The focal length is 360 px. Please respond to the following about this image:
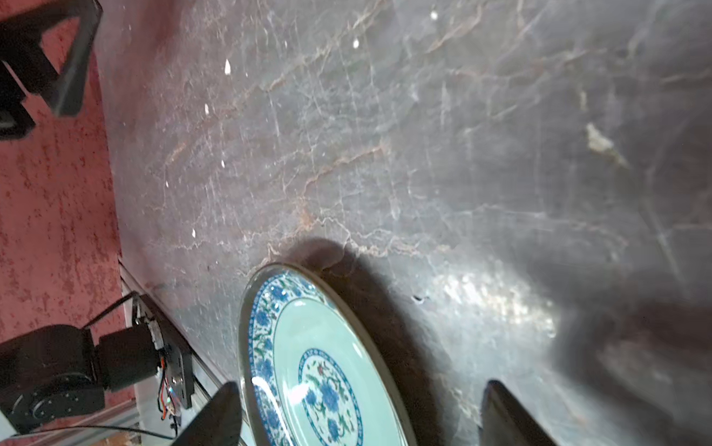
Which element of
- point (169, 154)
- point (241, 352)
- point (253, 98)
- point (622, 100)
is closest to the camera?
point (622, 100)

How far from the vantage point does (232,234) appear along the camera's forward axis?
26.9 centimetres

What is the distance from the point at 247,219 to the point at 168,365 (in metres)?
0.297

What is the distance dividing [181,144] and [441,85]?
28.0cm

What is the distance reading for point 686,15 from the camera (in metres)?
0.074

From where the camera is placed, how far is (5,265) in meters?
0.589

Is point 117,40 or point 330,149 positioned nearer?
point 330,149

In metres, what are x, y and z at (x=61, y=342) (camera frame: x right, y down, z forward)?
(-0.309, 0.115, 0.385)

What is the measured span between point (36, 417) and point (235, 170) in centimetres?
32.4

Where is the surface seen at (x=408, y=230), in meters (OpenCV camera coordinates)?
(0.020, 0.002, 0.141)

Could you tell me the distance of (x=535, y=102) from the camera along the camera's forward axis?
9.8 centimetres

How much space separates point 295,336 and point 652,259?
0.563ft

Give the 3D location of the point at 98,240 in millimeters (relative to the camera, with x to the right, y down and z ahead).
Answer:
(-476, 29, 670)

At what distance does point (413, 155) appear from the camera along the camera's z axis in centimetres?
13.3

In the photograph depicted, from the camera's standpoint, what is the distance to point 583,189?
9.4 centimetres

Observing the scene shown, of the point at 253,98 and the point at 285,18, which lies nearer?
the point at 285,18

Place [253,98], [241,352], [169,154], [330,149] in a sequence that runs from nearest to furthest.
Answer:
[330,149] → [253,98] → [241,352] → [169,154]

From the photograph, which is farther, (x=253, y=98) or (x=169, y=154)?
(x=169, y=154)

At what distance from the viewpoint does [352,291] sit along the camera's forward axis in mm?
173

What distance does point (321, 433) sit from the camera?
0.674 feet

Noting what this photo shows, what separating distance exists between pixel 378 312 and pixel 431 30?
10.7 centimetres

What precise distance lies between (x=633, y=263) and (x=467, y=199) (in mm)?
46

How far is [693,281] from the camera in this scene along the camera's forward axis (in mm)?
81
